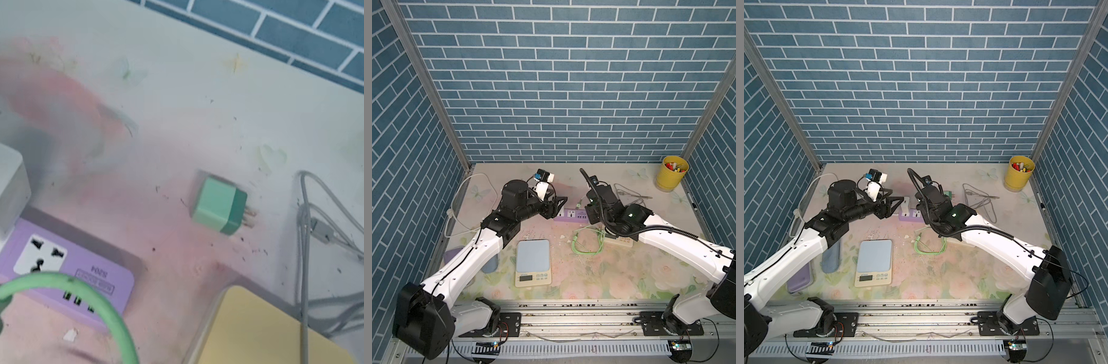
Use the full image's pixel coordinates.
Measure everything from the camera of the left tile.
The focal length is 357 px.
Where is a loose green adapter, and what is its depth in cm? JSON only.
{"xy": [221, 204], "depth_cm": 36.2}
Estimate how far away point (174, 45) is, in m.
0.482
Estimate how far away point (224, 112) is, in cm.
45.0
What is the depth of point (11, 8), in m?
0.459
